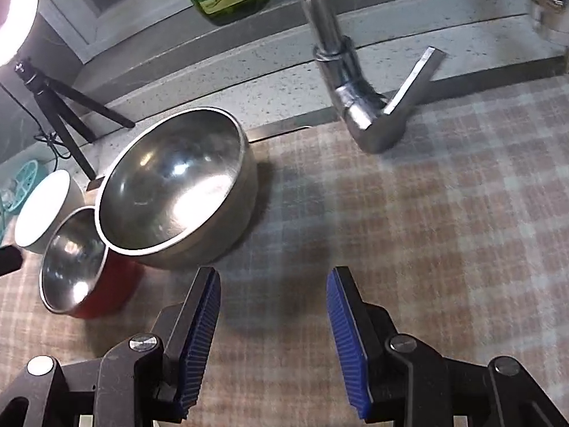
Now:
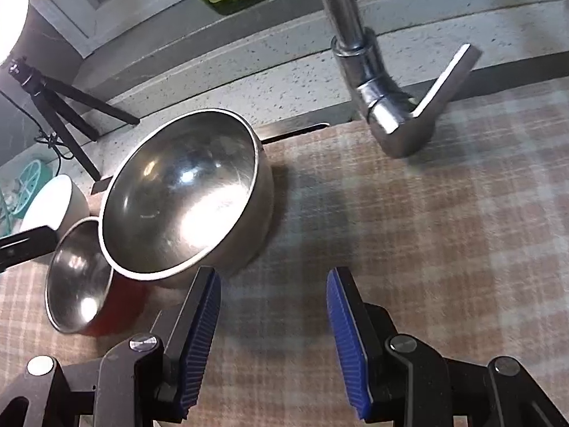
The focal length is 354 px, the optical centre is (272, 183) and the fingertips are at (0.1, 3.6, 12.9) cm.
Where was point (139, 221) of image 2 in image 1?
[134, 207]
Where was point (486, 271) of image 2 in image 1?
[454, 253]
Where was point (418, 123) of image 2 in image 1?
[390, 121]
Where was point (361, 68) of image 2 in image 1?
[339, 72]
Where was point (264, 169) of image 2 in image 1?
[249, 163]
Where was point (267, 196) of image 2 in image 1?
[251, 187]
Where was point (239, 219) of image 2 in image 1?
[224, 202]
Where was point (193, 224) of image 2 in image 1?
[181, 209]
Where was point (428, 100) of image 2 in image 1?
[398, 99]
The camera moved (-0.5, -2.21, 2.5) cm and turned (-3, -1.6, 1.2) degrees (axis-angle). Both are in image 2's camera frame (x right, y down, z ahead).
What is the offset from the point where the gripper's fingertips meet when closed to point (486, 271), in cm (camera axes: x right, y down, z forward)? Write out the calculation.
Match in image 1: (454, 253)
Lens distortion: too large to triangulate
Depth by eye ≈ 19.6 cm
Right of the camera ≈ 14.1 cm
Down from the camera ≈ 5.8 cm
Offset = (right, down, depth) − fingertips = (14.1, 5.8, 19.6) − (0.1, 3.6, 12.9) = (14.0, 2.2, 6.7) cm
Is that point where the fingertips would close? no
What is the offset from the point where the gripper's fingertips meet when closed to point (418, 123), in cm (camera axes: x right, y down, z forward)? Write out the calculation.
Match in image 1: (390, 121)
Lens distortion: small
With the camera's turn undone = (390, 121) rotated by (3, 1.6, -1.2) degrees = (401, 98)
Disparity in y = 98 − 123 = -25 px
Pixels from centre = 98 − 183 = -85 px
Depth = (focal length × move down − pixels from centre × move ahead) / disparity = (354 × (-2.21) − (-85) × 2.5) / (-25) = (-782.34 − (-212.5)) / (-25) = -569.84 / (-25) = 22.8 cm
Right of the camera ≈ 10.2 cm
Down from the camera ≈ -4.1 cm
Offset = (right, down, depth) − fingertips = (10.2, -4.1, 22.8) − (0.1, 3.6, 12.9) = (10.1, -7.7, 9.9) cm
Is that point where the fingertips would close? no
